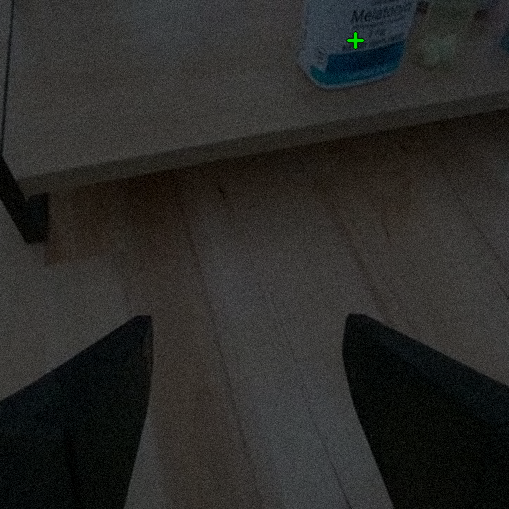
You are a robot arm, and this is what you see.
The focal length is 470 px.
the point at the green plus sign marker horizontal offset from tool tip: Right by 5.7 cm
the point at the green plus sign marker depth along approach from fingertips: 14.7 cm
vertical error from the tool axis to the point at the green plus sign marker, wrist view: Up by 7.5 cm
